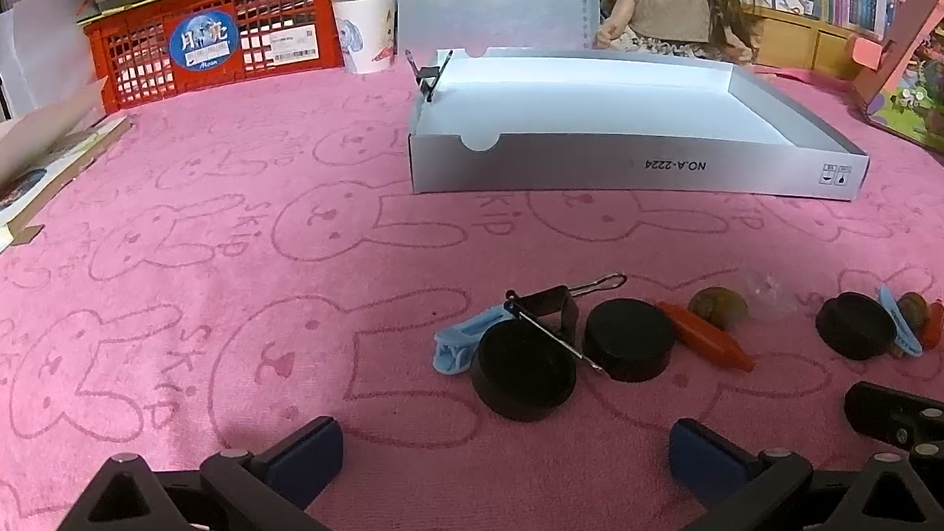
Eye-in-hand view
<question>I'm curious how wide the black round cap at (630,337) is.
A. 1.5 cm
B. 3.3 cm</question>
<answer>B</answer>
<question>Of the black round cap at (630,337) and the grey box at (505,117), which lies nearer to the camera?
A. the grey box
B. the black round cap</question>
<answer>B</answer>
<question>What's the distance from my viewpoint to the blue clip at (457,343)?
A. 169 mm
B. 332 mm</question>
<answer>A</answer>
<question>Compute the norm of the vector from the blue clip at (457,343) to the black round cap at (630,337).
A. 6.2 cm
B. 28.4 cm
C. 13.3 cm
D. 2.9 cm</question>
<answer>A</answer>
